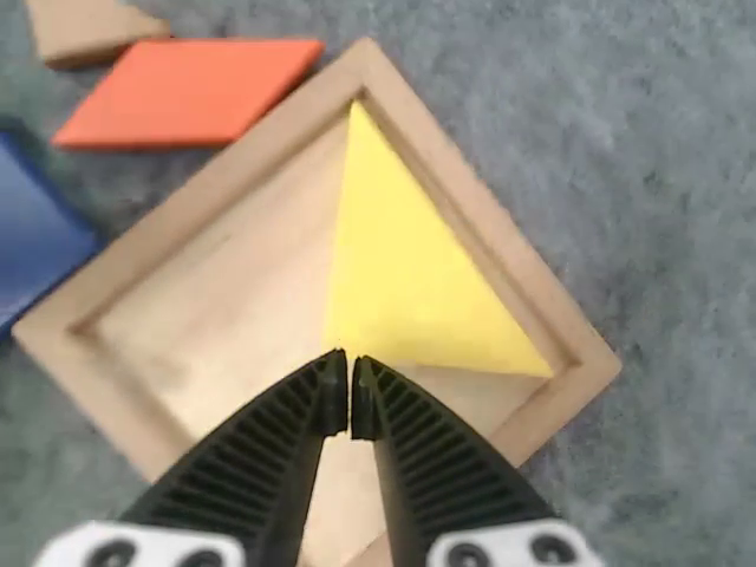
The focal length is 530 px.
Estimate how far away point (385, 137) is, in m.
0.156
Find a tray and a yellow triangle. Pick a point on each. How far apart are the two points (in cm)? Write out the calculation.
Tray: at (469, 213), depth ≈ 15.3 cm
Yellow triangle: at (408, 272), depth ≈ 15.4 cm
Offset in the image plane ≈ 2.4 cm
Depth offset = 15.4 - 15.3 = 0.1 cm
Distance = √(offset in the image plane² + depth offset²) = √(2.4² + 0.1²) = 2.4 cm
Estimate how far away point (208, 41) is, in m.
0.142
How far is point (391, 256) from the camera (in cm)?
15.3
